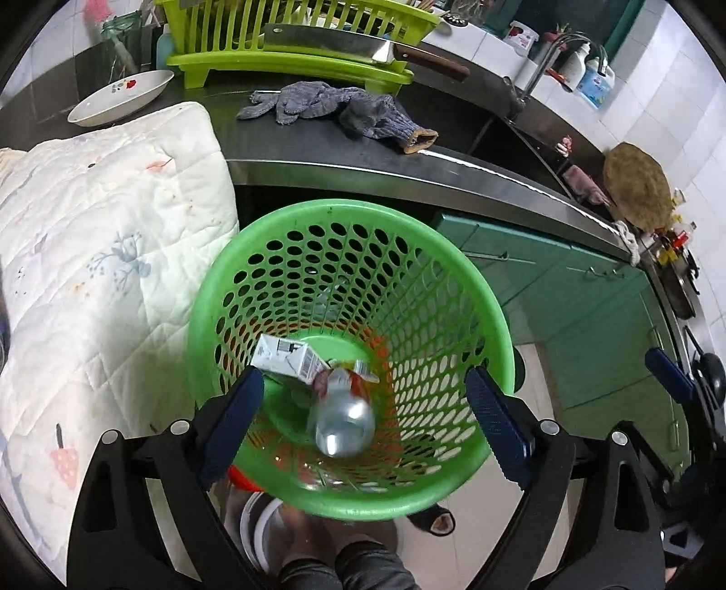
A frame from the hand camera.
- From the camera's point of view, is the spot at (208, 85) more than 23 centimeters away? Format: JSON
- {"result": true}
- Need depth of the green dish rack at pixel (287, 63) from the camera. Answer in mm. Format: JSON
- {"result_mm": 286}
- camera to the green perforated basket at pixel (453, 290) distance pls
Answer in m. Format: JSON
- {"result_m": 0.283}
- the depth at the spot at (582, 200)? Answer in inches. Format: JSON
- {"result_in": 26.9}
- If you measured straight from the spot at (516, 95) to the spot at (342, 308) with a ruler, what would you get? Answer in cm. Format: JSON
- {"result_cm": 73.0}
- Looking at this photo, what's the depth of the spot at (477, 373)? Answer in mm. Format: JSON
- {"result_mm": 103}
